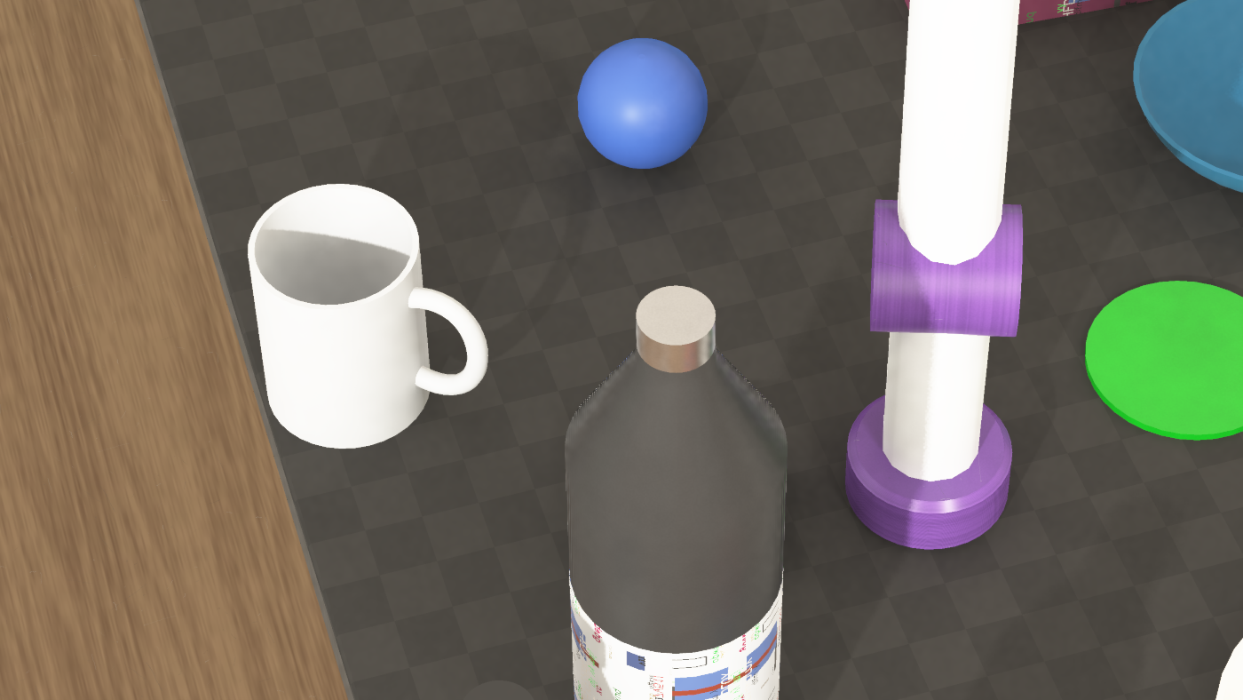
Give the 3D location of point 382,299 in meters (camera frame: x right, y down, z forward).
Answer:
(-0.111, -0.023, 1.590)

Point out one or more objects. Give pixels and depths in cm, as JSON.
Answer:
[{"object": "bottle", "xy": [676, 520], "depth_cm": 132.6}]

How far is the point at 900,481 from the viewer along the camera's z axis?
159.7cm

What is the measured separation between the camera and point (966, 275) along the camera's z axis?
4.891ft

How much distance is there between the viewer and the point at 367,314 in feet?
5.223

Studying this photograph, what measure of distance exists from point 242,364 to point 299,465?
1.265m

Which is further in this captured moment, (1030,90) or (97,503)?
(97,503)

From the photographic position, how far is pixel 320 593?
1.608m

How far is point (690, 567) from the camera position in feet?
4.409

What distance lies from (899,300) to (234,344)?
149.4 cm

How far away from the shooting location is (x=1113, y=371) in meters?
1.680

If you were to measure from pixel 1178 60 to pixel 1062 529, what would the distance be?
0.307 meters

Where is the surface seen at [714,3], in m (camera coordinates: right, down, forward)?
(0.050, -0.187, 1.860)

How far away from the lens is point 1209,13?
1805 millimetres

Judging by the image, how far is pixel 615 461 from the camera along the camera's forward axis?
1.327 m

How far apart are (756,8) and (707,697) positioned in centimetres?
55.3

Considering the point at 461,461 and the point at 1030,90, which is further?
the point at 1030,90

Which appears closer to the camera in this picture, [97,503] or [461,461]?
[461,461]
